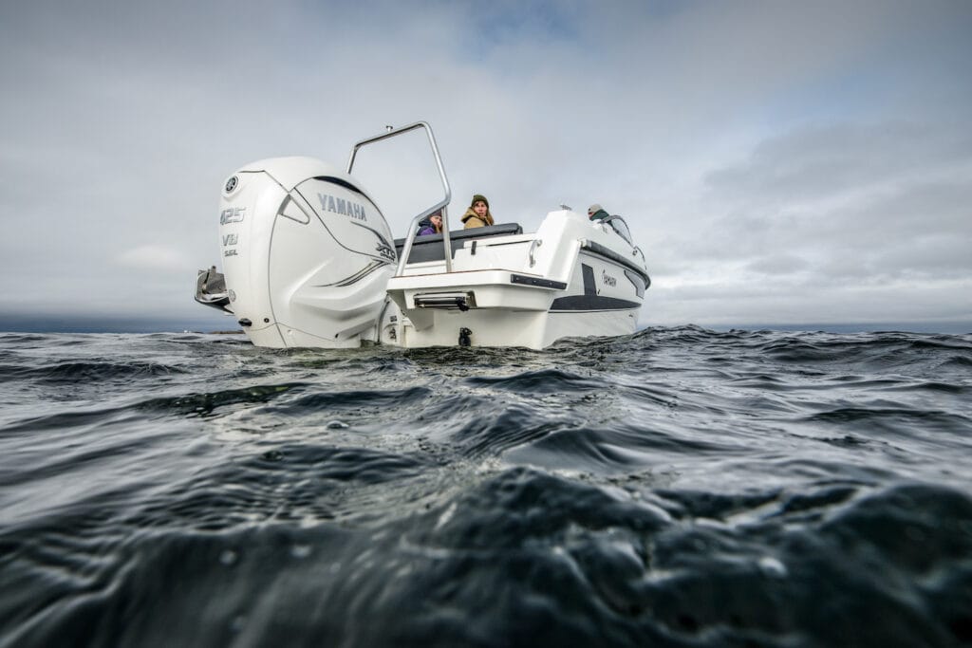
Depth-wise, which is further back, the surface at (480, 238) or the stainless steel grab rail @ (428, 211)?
surface at (480, 238)

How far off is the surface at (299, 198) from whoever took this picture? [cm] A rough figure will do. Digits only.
473

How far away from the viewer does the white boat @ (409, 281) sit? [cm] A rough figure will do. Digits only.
465

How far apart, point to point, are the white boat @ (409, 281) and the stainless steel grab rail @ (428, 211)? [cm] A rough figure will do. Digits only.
63

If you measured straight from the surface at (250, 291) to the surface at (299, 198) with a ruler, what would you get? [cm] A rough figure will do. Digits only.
92

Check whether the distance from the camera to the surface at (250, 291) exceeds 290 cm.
yes

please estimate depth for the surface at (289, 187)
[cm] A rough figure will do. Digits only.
470

